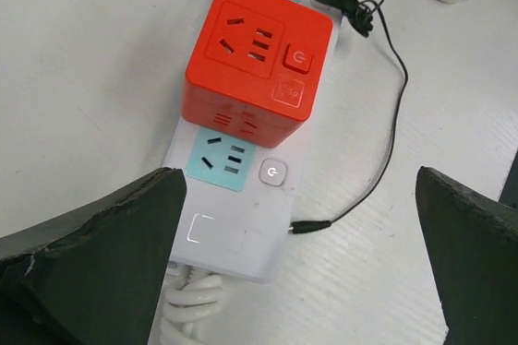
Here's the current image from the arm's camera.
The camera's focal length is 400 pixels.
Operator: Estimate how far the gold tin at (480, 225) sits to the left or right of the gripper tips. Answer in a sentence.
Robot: This photo doesn't show any gold tin.
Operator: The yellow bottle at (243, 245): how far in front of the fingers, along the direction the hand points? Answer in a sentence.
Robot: This image doesn't seem to have a yellow bottle in it.
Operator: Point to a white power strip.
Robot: (218, 235)
